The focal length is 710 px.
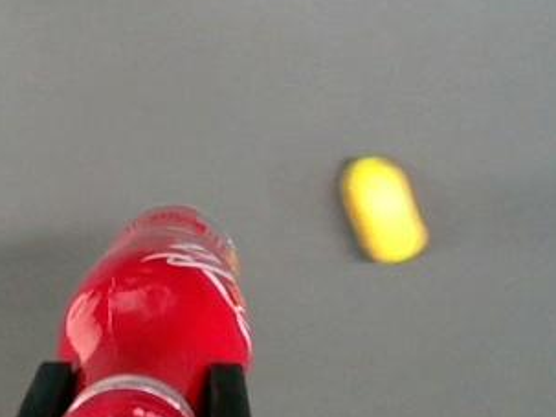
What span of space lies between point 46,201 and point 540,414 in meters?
0.456

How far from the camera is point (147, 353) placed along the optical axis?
0.470 ft

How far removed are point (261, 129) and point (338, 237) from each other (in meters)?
0.110

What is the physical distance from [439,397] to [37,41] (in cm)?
44.7

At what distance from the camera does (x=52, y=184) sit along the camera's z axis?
55.4cm

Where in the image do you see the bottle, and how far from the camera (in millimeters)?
(153, 346), 146 millimeters

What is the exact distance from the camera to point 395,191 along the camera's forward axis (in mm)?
541

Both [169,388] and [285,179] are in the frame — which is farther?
[285,179]

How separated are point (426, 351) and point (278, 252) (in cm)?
15.3

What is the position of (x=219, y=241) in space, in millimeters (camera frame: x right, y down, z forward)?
(-21, 11, 247)

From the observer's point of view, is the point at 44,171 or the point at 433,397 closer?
the point at 44,171

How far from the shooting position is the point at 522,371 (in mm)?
639

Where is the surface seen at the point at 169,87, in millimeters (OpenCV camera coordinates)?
(-85, -95, 547)

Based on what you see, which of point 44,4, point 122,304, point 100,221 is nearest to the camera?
point 122,304

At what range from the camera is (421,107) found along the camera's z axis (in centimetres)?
57.5

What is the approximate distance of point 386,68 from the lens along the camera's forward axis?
0.564 meters

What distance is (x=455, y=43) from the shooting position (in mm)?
566

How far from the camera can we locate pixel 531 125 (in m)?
0.588
